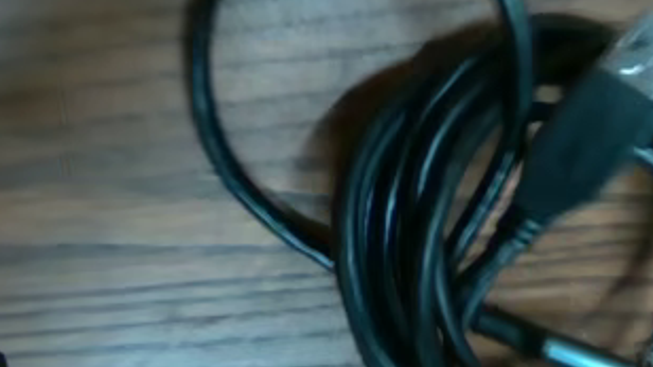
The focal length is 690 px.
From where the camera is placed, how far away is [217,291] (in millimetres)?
151

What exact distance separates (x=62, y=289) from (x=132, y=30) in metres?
0.06

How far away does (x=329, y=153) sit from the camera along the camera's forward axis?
0.486ft

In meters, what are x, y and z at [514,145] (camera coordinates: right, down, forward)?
(0.037, -0.008, 0.137)

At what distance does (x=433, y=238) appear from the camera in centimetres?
13.5

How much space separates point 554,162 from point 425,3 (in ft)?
0.15

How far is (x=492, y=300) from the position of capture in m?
0.17

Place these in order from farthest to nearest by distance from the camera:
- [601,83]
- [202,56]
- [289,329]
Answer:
[289,329]
[202,56]
[601,83]

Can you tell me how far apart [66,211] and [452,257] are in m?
0.08

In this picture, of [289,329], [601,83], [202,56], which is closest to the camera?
[601,83]

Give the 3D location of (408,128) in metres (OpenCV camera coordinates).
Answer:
(0.017, -0.011, 0.139)

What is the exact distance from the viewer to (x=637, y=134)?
0.378ft

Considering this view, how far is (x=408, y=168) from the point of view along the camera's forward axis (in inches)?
5.46

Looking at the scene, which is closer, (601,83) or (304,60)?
(601,83)

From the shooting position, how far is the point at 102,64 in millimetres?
134

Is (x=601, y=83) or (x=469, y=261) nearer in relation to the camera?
(x=601, y=83)

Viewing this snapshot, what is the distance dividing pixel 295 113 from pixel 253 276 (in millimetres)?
37

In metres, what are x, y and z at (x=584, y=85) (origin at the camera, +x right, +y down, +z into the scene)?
(0.044, -0.017, 0.117)

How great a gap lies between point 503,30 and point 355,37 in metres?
0.03

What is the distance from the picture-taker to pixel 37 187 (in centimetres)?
13.7

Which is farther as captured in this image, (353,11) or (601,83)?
(353,11)

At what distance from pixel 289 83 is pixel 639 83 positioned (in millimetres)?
67

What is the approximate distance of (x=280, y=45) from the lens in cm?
14.0
